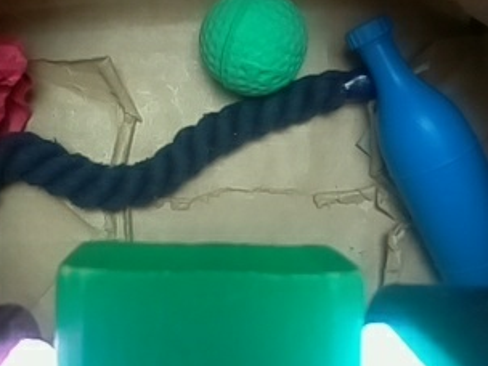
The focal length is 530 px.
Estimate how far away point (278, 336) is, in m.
0.068
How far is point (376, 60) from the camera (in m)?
0.196
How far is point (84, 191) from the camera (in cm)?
20.5
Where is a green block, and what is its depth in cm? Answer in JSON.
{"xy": [209, 360], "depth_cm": 6.8}
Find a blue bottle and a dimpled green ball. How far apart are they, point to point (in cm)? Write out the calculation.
Blue bottle: pixel (437, 164), depth ≈ 18.8 cm
Dimpled green ball: pixel (256, 31), depth ≈ 18.7 cm
Gap across the image ≈ 8.1 cm
Depth gap = 18.8 - 18.7 = 0.1 cm
Straight-line distance = sqrt(gap across the image^2 + depth gap^2) = sqrt(8.1^2 + 0.1^2) = 8.1 cm
